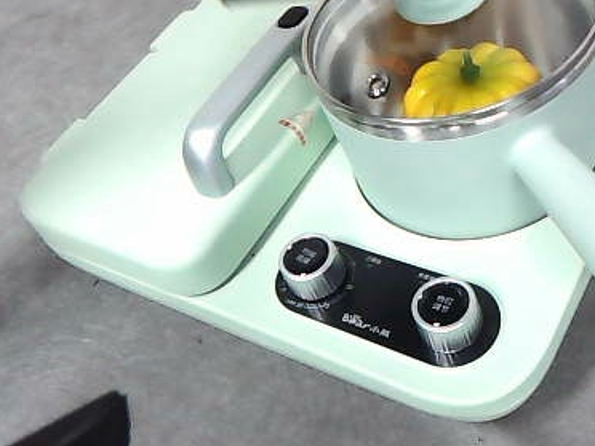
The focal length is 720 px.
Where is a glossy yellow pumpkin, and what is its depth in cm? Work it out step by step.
Pixel: (467, 79)
Edge pixels: (404, 93), (530, 62)
Apparent span = √((530 - 404)² + (93 - 62)²) = 130 px
Actual span ≈ 7.1 cm
Depth = focal length · actual span / apparent span = 720 · 7.1 / 130 = 39.3 cm
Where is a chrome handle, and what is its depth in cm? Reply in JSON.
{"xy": [211, 178], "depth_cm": 40.9}
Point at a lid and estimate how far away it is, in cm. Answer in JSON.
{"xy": [543, 10], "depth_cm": 39.0}
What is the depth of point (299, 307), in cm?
39.7
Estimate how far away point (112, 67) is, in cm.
69.0
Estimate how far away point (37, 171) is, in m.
0.479
